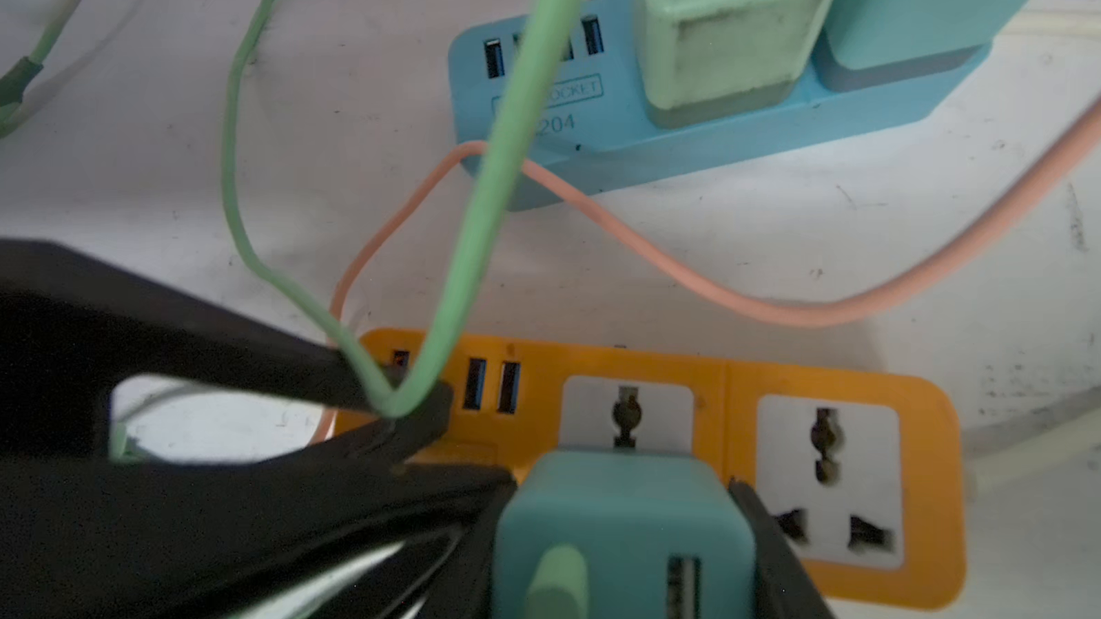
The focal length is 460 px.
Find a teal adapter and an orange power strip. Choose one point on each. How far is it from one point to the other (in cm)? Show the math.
Teal adapter: pixel (621, 523), depth ≈ 7.1 cm
Orange power strip: pixel (721, 381), depth ≈ 11.8 cm
Gap across the image ≈ 2.7 cm
Depth gap = 11.8 - 7.1 = 4.7 cm
Straight-line distance = √(gap across the image² + depth gap²) = √(2.7² + 4.7²) = 5.4 cm
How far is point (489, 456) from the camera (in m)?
0.12
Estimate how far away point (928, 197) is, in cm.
15.5
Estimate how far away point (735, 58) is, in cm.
10.4
